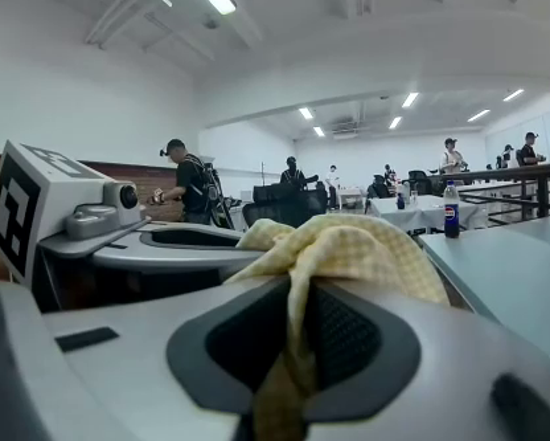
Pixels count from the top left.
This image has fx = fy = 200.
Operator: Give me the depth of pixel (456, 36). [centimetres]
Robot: 125.8 centimetres.
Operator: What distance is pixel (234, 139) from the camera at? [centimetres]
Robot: 401.2 centimetres.
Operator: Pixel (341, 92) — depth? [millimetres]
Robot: 2084 millimetres.
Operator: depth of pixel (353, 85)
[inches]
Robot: 79.0 inches.
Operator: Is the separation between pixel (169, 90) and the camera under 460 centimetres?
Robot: Yes.
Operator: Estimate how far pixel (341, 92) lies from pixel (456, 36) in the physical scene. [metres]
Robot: 1.992 metres.
